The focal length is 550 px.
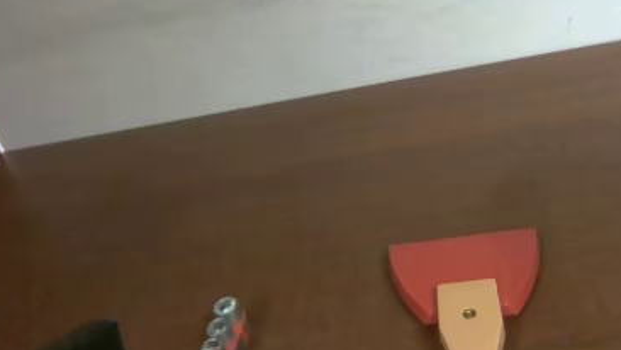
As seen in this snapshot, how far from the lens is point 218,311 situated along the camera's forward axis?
1.139 feet

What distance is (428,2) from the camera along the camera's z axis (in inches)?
22.43

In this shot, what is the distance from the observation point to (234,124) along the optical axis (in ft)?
2.075

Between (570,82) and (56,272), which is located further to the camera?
(570,82)

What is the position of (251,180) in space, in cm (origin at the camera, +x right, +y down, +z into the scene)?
(-5.0, 0.5, 51.2)

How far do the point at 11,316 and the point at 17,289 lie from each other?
0.033 meters

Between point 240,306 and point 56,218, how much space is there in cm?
28.1

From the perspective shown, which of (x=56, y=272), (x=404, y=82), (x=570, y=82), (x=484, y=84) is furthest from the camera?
(x=404, y=82)

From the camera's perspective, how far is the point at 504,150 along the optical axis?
17.38 inches

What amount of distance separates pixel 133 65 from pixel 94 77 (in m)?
0.052

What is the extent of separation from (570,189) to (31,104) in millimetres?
629

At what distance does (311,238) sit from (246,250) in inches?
1.96

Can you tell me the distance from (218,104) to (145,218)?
21.0 cm

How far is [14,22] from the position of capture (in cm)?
66.3

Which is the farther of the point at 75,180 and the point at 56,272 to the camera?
the point at 75,180

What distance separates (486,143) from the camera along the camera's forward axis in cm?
45.6

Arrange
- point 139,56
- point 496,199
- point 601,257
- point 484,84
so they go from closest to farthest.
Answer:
1. point 601,257
2. point 496,199
3. point 484,84
4. point 139,56

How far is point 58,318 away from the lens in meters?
0.421

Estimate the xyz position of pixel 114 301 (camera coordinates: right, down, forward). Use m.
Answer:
(-0.137, 0.089, 0.419)

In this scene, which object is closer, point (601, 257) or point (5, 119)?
point (601, 257)

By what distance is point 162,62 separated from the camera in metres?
0.657

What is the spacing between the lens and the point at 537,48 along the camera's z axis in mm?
575

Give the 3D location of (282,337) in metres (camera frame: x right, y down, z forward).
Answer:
(-0.015, 0.097, 0.341)
